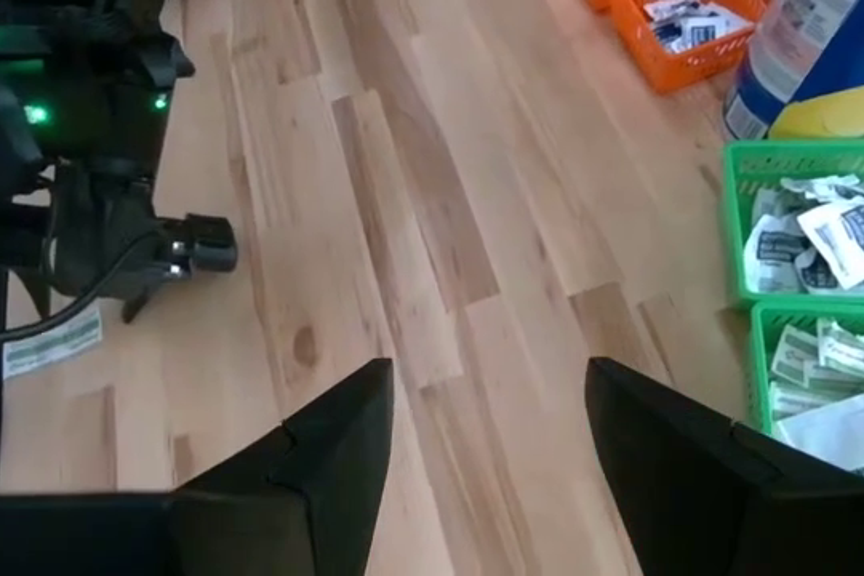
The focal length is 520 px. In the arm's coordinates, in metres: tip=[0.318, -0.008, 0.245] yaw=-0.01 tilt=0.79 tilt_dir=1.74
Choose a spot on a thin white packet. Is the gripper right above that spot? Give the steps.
Thin white packet: pixel (856, 432)
Going straight down, the gripper lands at: (533, 469)
Gap right in the image: about 0.175 m
Gap up in the image: about 0.013 m
Image right, in the arm's axes = (cos(yaw), sin(yaw)) = (cos(-0.01), sin(-0.01)) = (1.000, -0.010)
Image up, in the arm's axes = (-sin(yaw), cos(yaw)) = (0.010, 1.000)
Move = gap right * image right + gap up * image up = 0.175 * (1.000, -0.010) + 0.013 * (0.010, 1.000) = (0.175, 0.011) m
New position = tip + move = (0.318, -0.008) + (0.175, 0.011) = (0.493, 0.003) m
Distance to move = sqrt(0.175^2 + 0.011^2) = 0.175 m
Lined up (within 0.02 m)? 0.175 >= 0.02, so no
